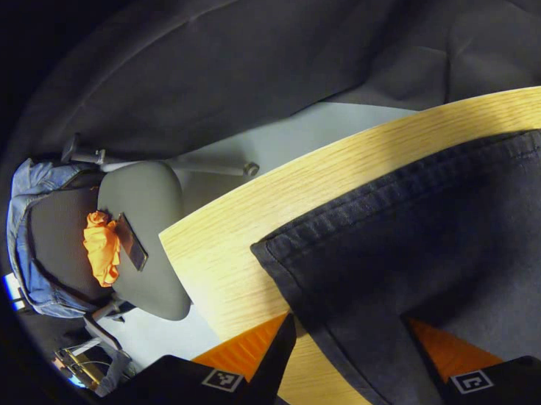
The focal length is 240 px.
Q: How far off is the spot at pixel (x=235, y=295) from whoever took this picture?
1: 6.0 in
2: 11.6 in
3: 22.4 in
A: 1: 6.0 in
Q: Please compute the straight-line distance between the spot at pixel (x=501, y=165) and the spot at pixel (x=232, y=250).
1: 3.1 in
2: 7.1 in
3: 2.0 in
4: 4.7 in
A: 2: 7.1 in
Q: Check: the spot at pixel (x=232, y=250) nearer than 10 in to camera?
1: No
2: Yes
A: 2: Yes
